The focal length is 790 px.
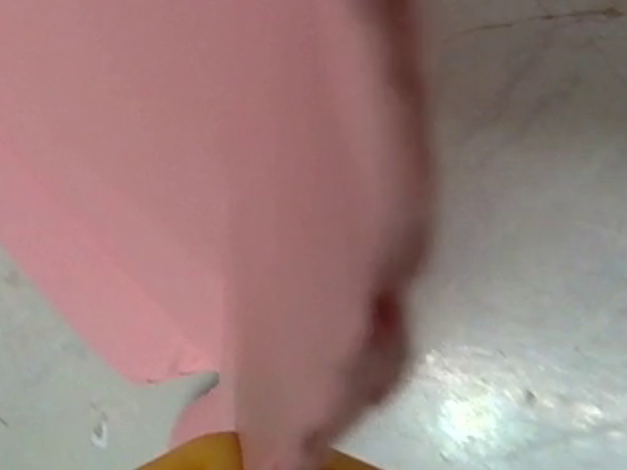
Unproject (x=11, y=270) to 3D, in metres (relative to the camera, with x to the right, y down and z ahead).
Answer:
(-0.082, 0.010, 0.209)

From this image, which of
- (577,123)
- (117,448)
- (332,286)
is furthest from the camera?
(117,448)

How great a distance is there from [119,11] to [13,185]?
63mm

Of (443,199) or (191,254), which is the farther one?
(191,254)

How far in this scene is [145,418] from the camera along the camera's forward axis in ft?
0.656

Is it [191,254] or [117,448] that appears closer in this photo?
[191,254]

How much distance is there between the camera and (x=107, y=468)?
21.2 cm

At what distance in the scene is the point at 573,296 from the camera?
5.57 inches

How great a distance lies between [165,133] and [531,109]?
76 millimetres

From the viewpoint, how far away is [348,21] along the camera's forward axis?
14.1 cm

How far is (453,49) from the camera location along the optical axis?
0.138 meters

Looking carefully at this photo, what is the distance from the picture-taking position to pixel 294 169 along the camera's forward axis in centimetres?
15.3

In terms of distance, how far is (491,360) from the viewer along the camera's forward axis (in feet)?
0.498

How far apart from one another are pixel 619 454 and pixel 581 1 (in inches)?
3.10

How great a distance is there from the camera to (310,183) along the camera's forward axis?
0.153m

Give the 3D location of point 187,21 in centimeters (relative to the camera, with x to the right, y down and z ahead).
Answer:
(-2.5, -4.3, 15.5)

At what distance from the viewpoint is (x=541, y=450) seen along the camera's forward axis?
0.500 ft

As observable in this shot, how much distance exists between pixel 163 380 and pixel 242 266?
43mm

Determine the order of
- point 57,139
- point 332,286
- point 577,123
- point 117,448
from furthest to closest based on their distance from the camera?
point 117,448 > point 57,139 > point 332,286 > point 577,123

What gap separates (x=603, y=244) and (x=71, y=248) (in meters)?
0.124

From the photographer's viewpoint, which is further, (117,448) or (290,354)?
(117,448)

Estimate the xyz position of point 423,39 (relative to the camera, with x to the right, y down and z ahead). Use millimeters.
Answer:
(19, -35, 140)
